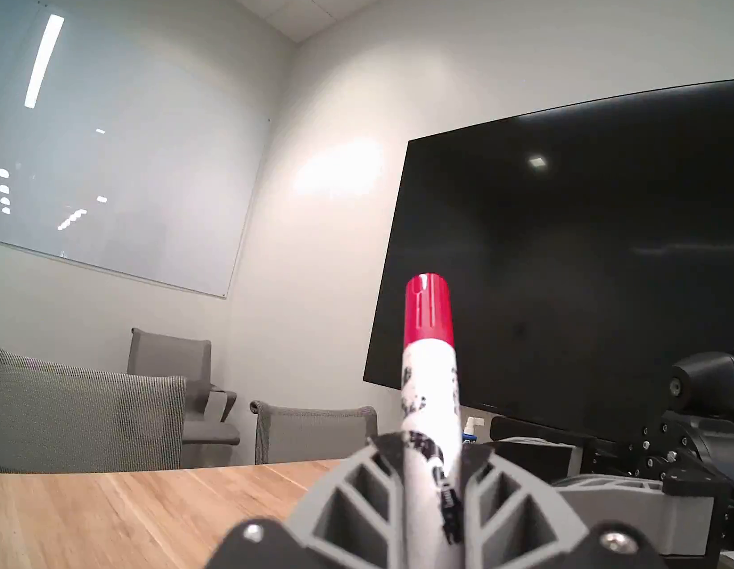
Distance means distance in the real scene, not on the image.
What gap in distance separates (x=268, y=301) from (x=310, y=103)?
3.881 feet

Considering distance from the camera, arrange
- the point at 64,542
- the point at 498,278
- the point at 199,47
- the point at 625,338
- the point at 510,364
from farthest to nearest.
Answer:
the point at 199,47, the point at 498,278, the point at 510,364, the point at 625,338, the point at 64,542

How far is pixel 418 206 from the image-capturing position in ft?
5.216

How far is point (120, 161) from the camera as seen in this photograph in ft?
7.667

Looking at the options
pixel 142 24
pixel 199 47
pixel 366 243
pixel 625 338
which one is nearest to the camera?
pixel 625 338

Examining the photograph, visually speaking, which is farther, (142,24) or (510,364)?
(142,24)

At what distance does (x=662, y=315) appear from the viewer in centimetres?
91.9

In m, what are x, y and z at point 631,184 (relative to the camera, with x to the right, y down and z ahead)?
(0.686, -0.278, 1.056)

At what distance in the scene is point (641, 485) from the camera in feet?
0.519

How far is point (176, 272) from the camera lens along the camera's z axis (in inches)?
100.11

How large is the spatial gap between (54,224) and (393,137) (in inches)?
66.99

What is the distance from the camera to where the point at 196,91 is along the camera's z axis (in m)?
2.599

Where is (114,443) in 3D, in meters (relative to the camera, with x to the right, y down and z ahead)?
(-0.560, 0.336, 0.923)

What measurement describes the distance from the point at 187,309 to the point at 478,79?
77.28 inches

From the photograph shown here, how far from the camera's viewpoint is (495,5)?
1784 millimetres

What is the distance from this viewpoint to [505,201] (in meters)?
1.328

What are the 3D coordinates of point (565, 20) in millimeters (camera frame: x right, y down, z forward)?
(711, -1002, 1505)

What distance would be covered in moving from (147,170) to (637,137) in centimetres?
235.6

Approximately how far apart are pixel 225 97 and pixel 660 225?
8.390 ft

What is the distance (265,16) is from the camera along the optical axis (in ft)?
9.270

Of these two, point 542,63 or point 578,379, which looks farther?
point 542,63

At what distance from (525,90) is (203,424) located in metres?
2.173

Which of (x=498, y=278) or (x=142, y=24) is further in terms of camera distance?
(x=142, y=24)
